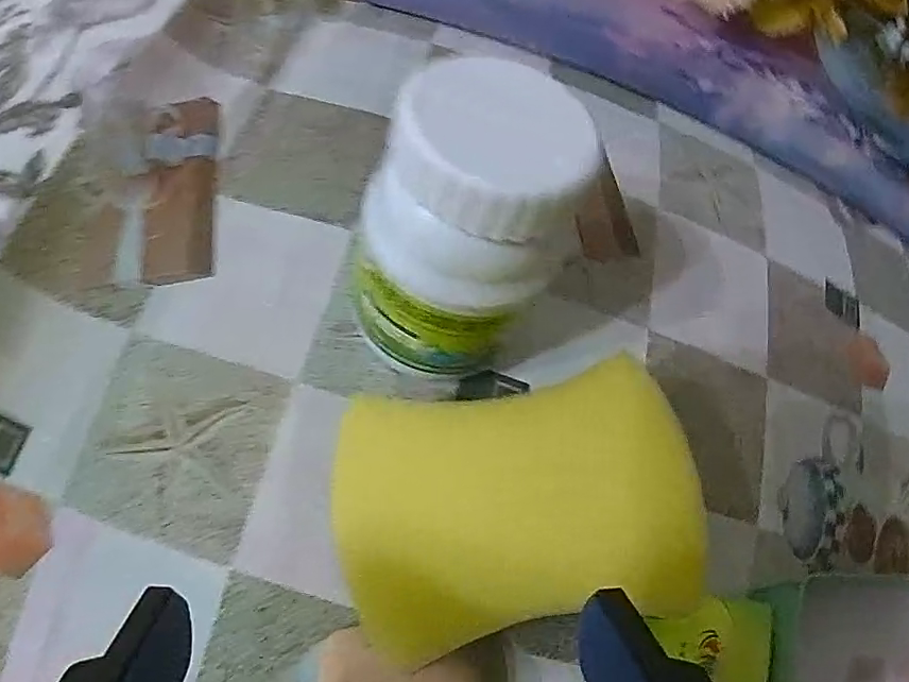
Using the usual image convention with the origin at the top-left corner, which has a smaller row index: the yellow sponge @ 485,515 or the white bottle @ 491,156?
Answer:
The white bottle.
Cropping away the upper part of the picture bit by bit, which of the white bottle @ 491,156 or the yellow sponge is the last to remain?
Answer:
The yellow sponge.
